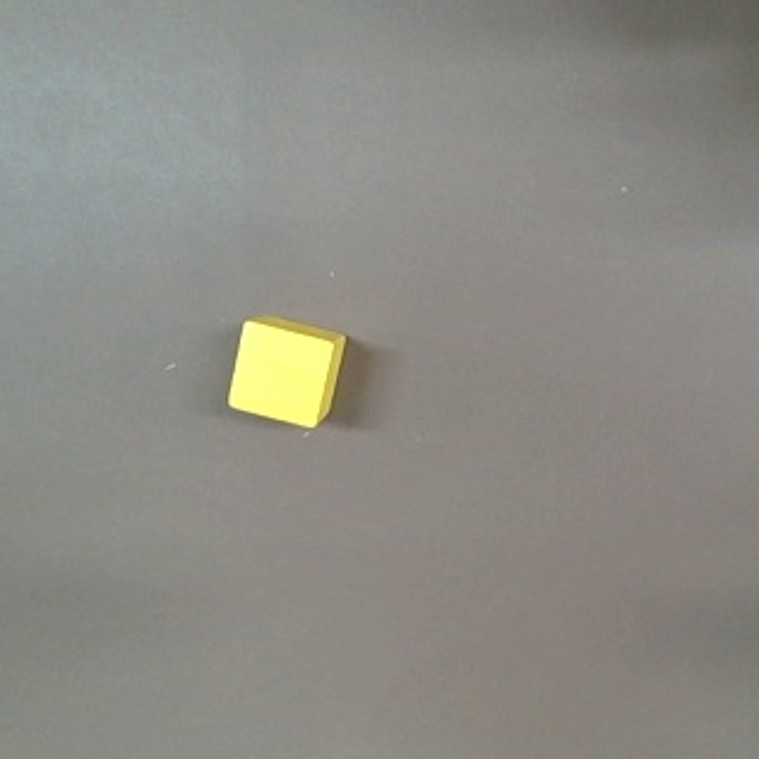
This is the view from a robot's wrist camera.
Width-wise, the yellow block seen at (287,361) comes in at 5.5 centimetres.
